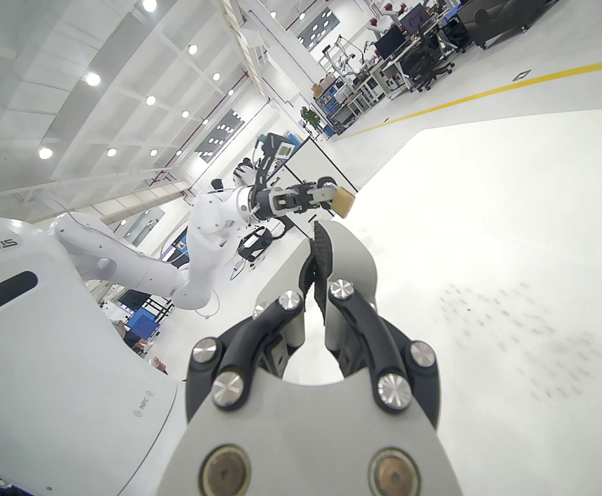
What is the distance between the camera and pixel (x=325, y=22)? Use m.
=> 5.226 meters
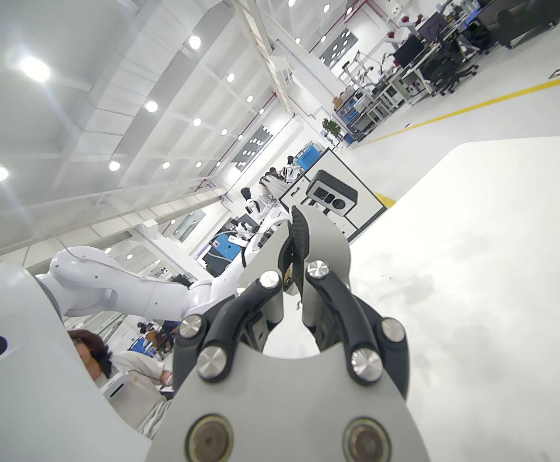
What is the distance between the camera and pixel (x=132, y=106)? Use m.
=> 3.112 meters
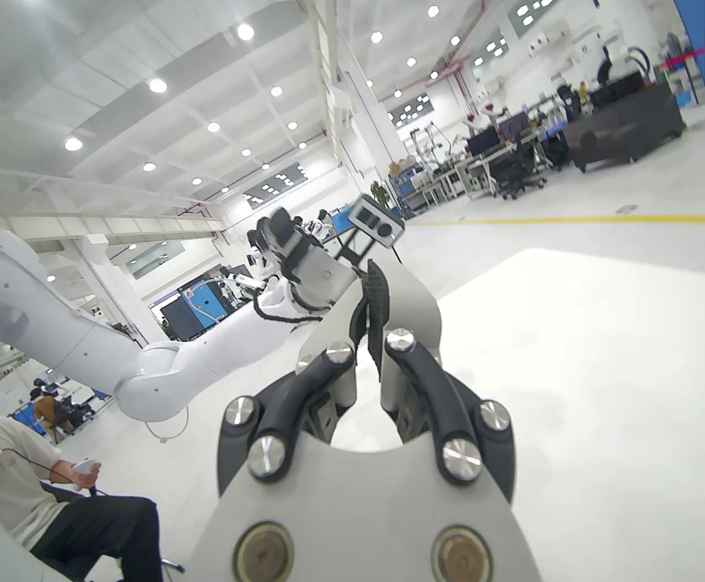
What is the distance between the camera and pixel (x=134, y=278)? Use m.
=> 6.045 meters
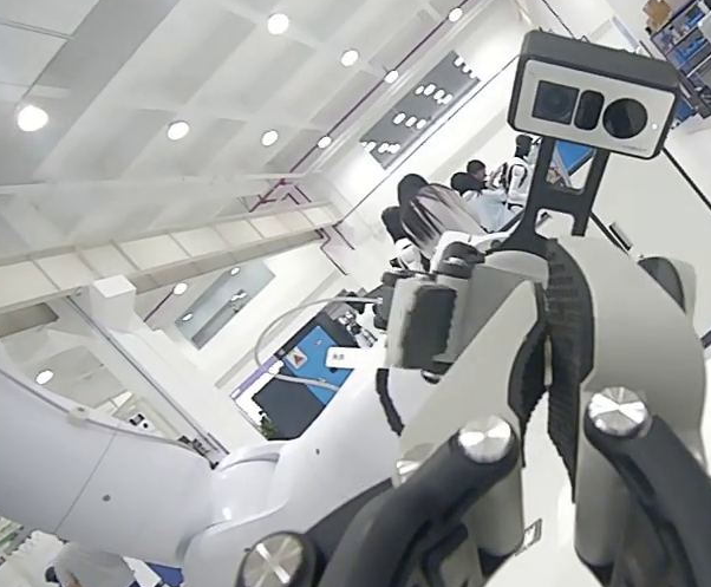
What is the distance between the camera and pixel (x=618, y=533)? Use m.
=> 0.078 meters
